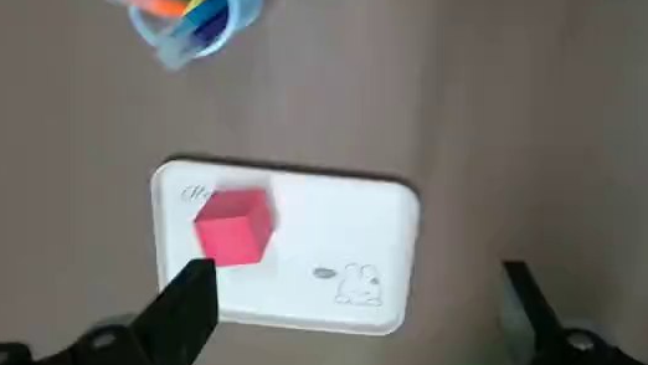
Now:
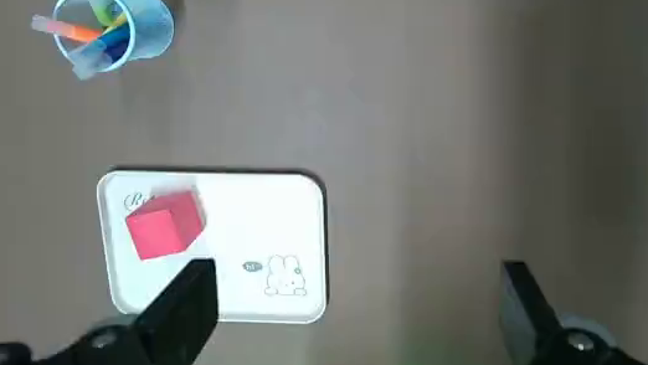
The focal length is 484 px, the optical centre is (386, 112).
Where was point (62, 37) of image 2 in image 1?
[141, 11]
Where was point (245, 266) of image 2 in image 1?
[315, 272]
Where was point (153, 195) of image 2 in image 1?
[217, 190]
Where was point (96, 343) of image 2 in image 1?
on the gripper
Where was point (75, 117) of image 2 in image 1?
[130, 95]
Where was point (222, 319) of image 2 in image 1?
[283, 325]
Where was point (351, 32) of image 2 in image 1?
[481, 26]
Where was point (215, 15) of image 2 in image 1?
out of view
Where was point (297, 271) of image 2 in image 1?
[374, 281]
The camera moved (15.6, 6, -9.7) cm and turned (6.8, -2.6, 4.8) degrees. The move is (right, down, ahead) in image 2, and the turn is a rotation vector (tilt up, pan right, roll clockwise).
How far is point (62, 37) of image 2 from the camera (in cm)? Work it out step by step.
Match in image 1: (141, 11)
Lens distortion: small
With the camera's turn undone = (141, 11) rotated by (-6.8, 2.6, -4.8) degrees = (166, 90)
Shift in x = 166 - 62 = 104 px
Pixels from centre = 166 - 386 = -220 px
Depth = (focal length * move right - pixels from centre * move ahead) / shift = (484 * 15.6 - (-220) * (-9.7)) / 104 = (7550.4 - 2134) / 104 = 5416.4 / 104 = 52.1 cm
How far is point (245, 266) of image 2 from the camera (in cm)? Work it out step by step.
Match in image 1: (315, 272)
Lens distortion: small
With the camera's turn undone = (315, 272) rotated by (-6.8, 2.6, -4.8) degrees = (351, 342)
Shift in x = 351 - 245 = 106 px
Pixels from centre = 351 - 386 = -35 px
Depth = (focal length * move right - pixels from centre * move ahead) / shift = (484 * 15.6 - (-35) * (-9.7)) / 106 = (7550.4 - 339.5) / 106 = 7210.9 / 106 = 68.0 cm
